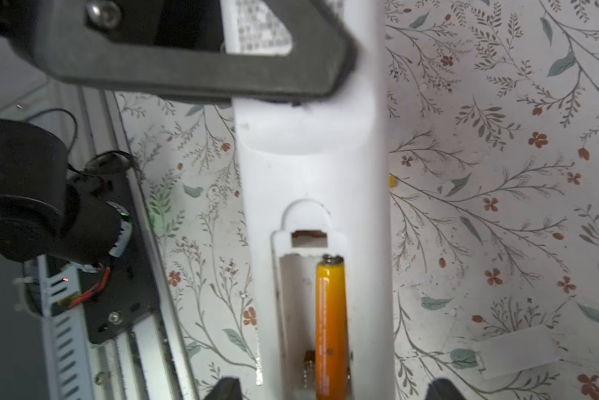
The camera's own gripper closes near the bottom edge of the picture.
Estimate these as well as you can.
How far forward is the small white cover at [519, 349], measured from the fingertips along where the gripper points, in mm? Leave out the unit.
114
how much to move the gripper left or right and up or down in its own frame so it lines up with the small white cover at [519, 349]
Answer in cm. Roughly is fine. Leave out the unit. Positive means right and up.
[+14, -11]
